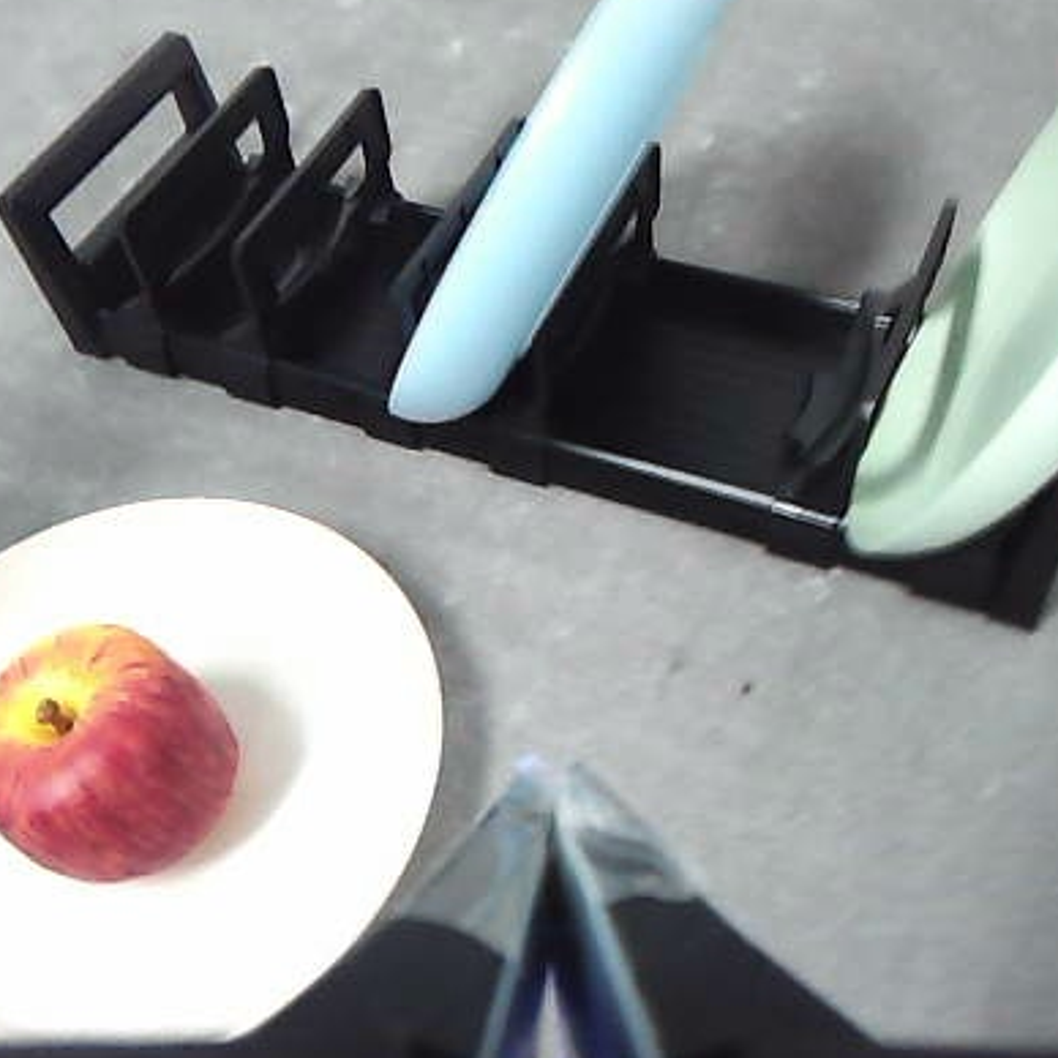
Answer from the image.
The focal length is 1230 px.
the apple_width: 0.074 meters.
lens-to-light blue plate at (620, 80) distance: 0.317 meters.
